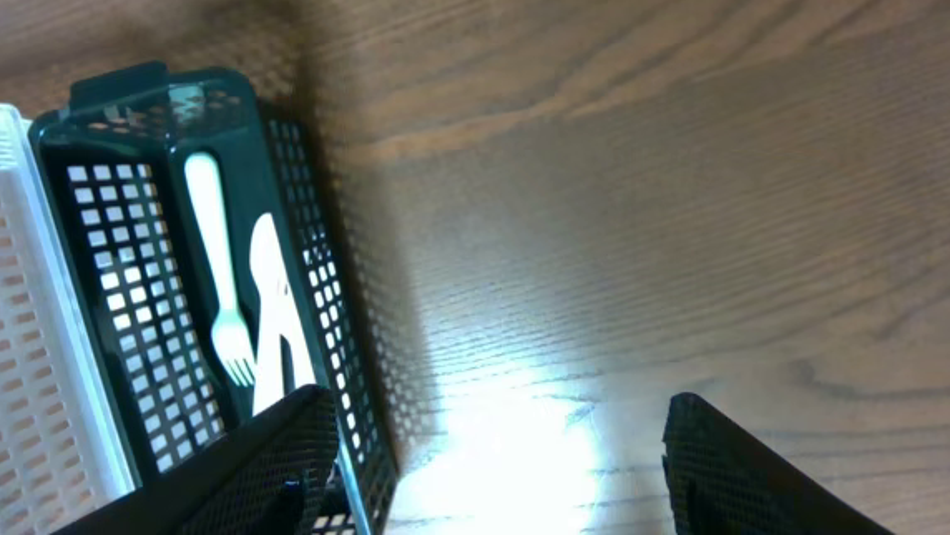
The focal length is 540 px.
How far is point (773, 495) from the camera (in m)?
0.060
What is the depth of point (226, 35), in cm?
34.5
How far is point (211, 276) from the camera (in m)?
0.358
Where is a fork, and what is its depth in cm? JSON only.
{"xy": [230, 336], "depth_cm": 35.3}
